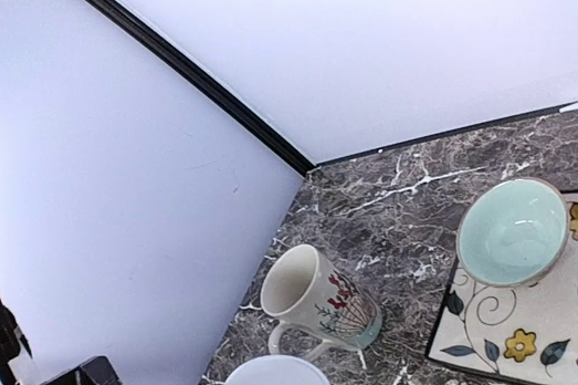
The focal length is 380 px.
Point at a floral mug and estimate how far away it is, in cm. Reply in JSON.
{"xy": [312, 299], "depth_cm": 39.0}
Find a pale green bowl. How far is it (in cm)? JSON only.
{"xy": [513, 230], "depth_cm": 33.9}
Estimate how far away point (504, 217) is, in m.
0.346
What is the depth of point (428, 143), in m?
0.592
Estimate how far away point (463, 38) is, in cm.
43.6
